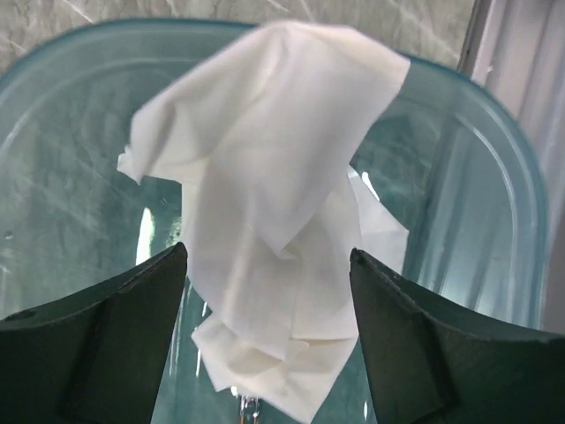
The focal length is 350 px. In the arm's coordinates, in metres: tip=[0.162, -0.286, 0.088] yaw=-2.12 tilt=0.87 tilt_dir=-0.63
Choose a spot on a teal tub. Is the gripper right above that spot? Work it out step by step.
Teal tub: at (494, 142)
Going straight down, the gripper lands at: (263, 239)
Gap right in the image ≈ 0.103 m
Gap up in the image ≈ 0.052 m
Image right, in the arm's axes = (cos(yaw), sin(yaw)) = (cos(-2.12), sin(-2.12)) = (-0.522, -0.853)
Image up, in the arm's axes = (-sin(yaw), cos(yaw)) = (0.853, -0.522)
Move = gap right * image right + gap up * image up = 0.103 * (-0.522, -0.853) + 0.052 * (0.853, -0.522) = (-0.009, -0.115) m
New position = tip + move = (0.162, -0.286) + (-0.009, -0.115) = (0.153, -0.401) m
Distance to move = sqrt((-0.009)^2 + (-0.115)^2) = 0.115 m
Lined up (within 0.02 m)? 0.115 >= 0.02, so no
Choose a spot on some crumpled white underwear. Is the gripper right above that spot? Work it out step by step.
Crumpled white underwear: at (274, 177)
Going straight down, the gripper lands at: (263, 239)
Gap right in the image ≈ 0.003 m
Gap up in the image ≈ 0.035 m
Image right, in the arm's axes = (cos(yaw), sin(yaw)) = (cos(-2.12), sin(-2.12)) = (-0.522, -0.853)
Image up, in the arm's axes = (-sin(yaw), cos(yaw)) = (0.853, -0.522)
Move = gap right * image right + gap up * image up = 0.003 * (-0.522, -0.853) + 0.035 * (0.853, -0.522) = (0.028, -0.021) m
New position = tip + move = (0.162, -0.286) + (0.028, -0.021) = (0.190, -0.307) m
Distance to move = sqrt(0.028^2 + (-0.021)^2) = 0.035 m
Lined up (within 0.02 m)? 0.035 >= 0.02, so no
